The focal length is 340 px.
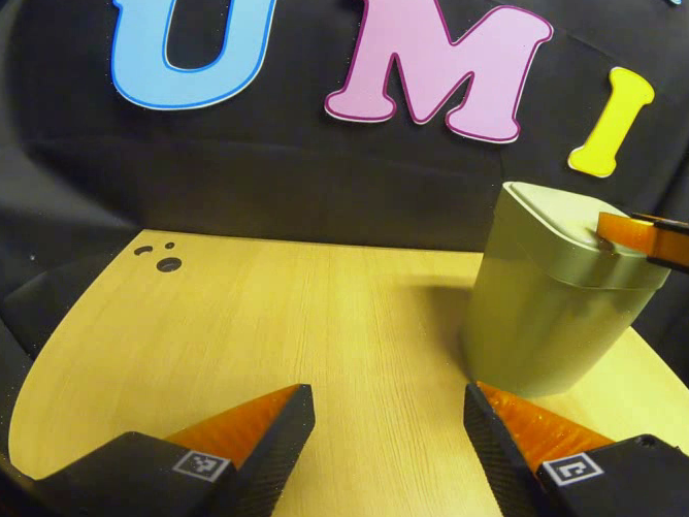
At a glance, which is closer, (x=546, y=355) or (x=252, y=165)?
(x=546, y=355)

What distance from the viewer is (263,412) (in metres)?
0.122

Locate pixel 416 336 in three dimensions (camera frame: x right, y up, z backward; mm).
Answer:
(111, -143, -502)

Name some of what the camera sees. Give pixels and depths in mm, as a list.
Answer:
- wooden table (303, 326): 505 mm
- garbage bin (546, 305): 289 mm

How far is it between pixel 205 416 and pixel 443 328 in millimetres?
393

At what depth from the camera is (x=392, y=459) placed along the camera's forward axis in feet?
1.015

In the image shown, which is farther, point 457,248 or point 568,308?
point 457,248

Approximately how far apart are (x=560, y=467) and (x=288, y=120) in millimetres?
536

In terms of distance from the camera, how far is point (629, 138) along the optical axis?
0.445 m

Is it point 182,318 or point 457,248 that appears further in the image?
point 457,248

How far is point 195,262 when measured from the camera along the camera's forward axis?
61.2 centimetres

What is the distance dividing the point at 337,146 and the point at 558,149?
15.70 inches

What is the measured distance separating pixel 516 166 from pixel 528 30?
0.282m

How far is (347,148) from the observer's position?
1.677ft

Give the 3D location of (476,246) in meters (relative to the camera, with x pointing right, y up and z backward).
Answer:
(0.273, 0.028, -0.647)

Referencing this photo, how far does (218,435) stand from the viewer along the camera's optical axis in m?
0.100

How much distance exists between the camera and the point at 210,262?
0.618 m

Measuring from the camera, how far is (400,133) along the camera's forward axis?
49.2 cm
